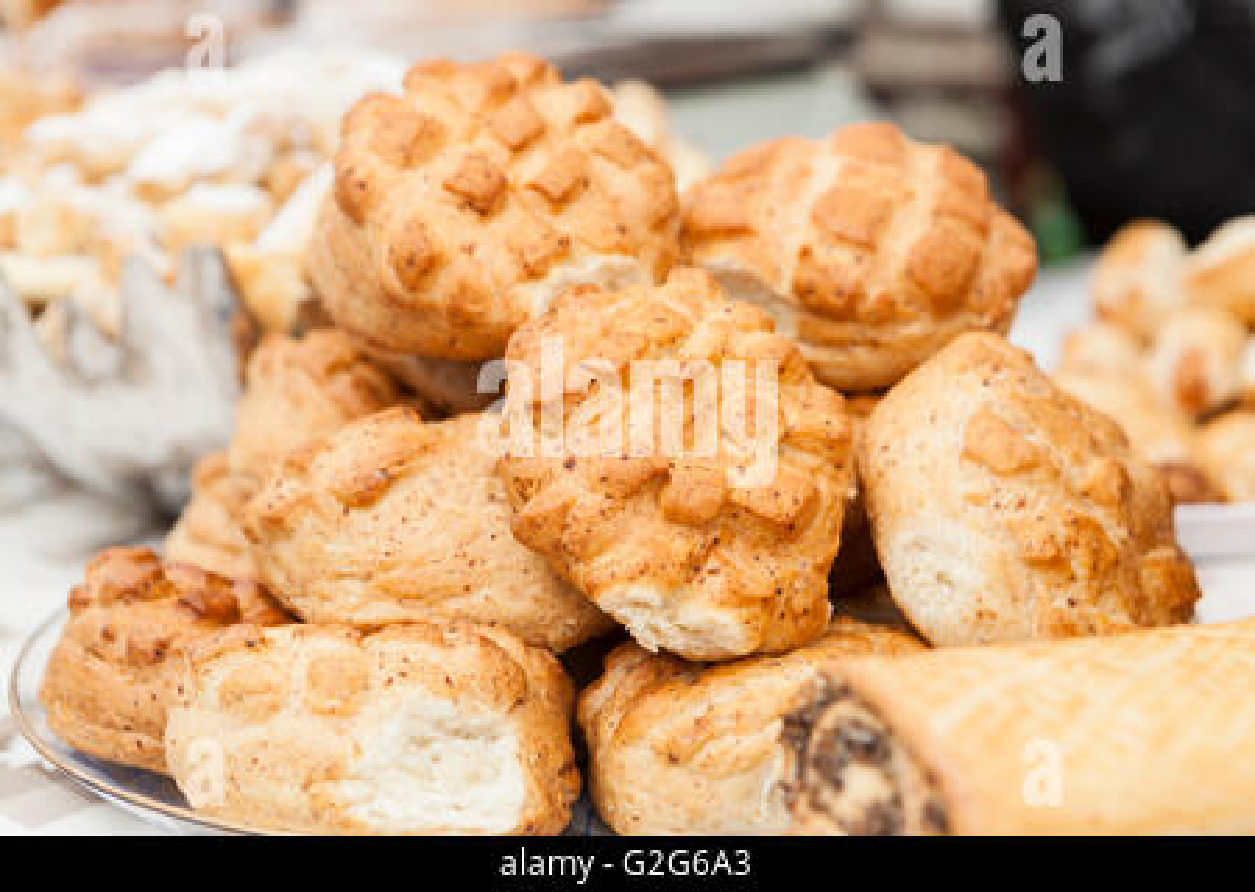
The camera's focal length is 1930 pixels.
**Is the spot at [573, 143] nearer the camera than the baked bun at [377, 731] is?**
no

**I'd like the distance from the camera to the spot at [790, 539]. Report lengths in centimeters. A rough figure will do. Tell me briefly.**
31 cm.

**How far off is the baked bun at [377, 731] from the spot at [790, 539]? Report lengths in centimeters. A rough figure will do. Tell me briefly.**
Around 7 cm, point to point.

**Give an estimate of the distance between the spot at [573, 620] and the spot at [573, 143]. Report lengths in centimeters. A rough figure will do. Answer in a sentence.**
It's about 9 cm.

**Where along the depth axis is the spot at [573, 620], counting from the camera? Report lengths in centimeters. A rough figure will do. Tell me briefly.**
Looks like 33 cm.

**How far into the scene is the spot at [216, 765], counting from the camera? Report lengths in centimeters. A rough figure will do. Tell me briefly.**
About 30 cm.

